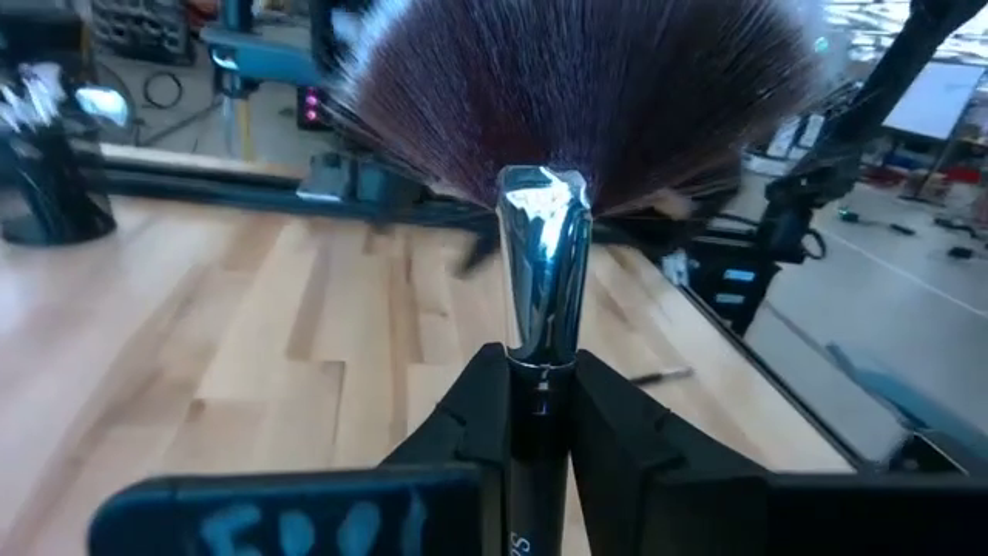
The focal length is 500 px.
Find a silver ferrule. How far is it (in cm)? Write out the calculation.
Location: (544, 203)
Edges: (541, 167), (555, 366)
Apparent size = √((555 − 541)² + (366 − 167)²) = 199 px
Actual size ≈ 3.5 cm
Distance = focal length × actual size ÷ apparent size = 500 × 3.5 ÷ 199 = 8.8 cm
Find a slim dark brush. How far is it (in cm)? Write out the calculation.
Location: (622, 91)
Edges: (349, 110), (797, 110)
Apparent size = 797 − 349 = 448 px
Actual size ≈ 8.0 cm
Distance = focal length × actual size ÷ apparent size = 500 × 8.0 ÷ 448 = 8.9 cm
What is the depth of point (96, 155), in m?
0.441
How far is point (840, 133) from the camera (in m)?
0.657
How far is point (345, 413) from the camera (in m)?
0.315
